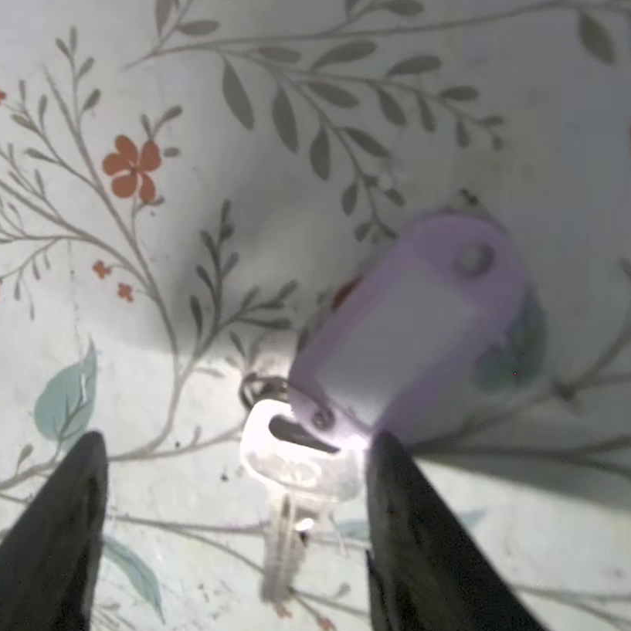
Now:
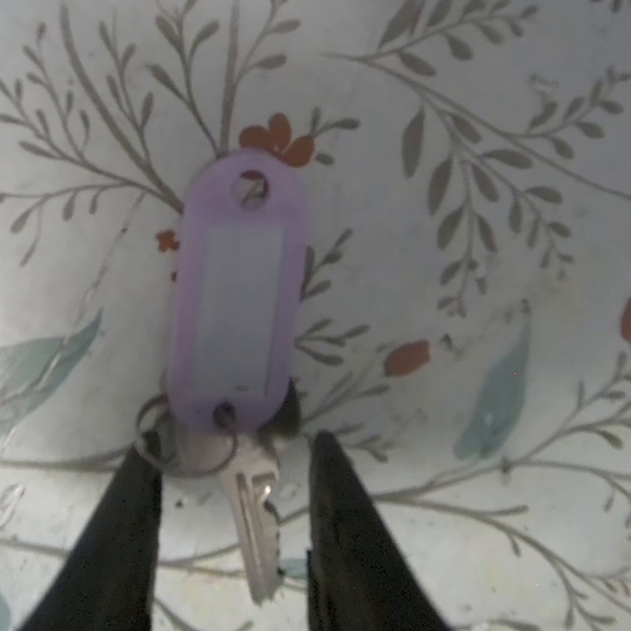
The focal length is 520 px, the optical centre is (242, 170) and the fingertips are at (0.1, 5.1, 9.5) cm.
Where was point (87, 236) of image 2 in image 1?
[55, 286]
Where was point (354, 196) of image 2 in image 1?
[213, 170]
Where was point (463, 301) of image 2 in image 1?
[383, 221]
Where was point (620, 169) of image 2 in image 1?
out of view
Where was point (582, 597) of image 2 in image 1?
out of view
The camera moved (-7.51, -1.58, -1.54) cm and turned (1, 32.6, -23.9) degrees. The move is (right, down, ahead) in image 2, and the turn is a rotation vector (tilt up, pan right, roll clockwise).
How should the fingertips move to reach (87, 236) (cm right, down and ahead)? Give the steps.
Same point in image 1: (55, 286)
Lens distortion: small
With the camera's turn undone = (55, 286) rotated by (-1, -32.6, 23.9) degrees = (-490, 143)
Disparity in x = -490 - 87 = -577 px
Pixels from centre = -490 - 242 = -732 px
Depth = (focal length * move right - pixels from centre * move ahead) / disparity = (520 * (-7.51) - (-732) * (-1.54)) / (-577) = (-3905.2 - 1127.28) / (-577) = -5032.48 / (-577) = 8.7 cm
Right of the camera = (x - centre x) * depth / focal length = (87 - 242) * 8.7 / 520 = -2.6 cm
Down from the camera = (y - centre y) * depth / focal length = (236 - 170) * 8.7 / 520 = 1.1 cm
Offset = (right, down, depth) - fingertips = (-2.6, 1.1, 8.7) - (0.1, 5.1, 9.5) = (-2.7, -4.0, -0.8) cm
Between the fingers? no
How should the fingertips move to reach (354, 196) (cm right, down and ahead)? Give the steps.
Same point in image 1: (213, 170)
Lens distortion: small
With the camera's turn undone = (213, 170) rotated by (-1, -32.6, 23.9) degrees = (-121, 94)
Disparity in x = -121 - 354 = -475 px
Pixels from centre = -121 - 242 = -363 px
Depth = (focal length * move right - pixels from centre * move ahead) / disparity = (520 * (-7.51) - (-363) * (-1.54)) / (-475) = (-3905.2 - 559.02) / (-475) = -4464.22 / (-475) = 9.4 cm
Right of the camera = (x - centre x) * depth / focal length = (354 - 242) * 9.4 / 520 = 2.0 cm
Down from the camera = (y - centre y) * depth / focal length = (196 - 170) * 9.4 / 520 = 0.5 cm
Offset = (right, down, depth) - fingertips = (2.0, 0.5, 9.4) - (0.1, 5.1, 9.5) = (1.9, -4.6, -0.1) cm
Between the fingers? no
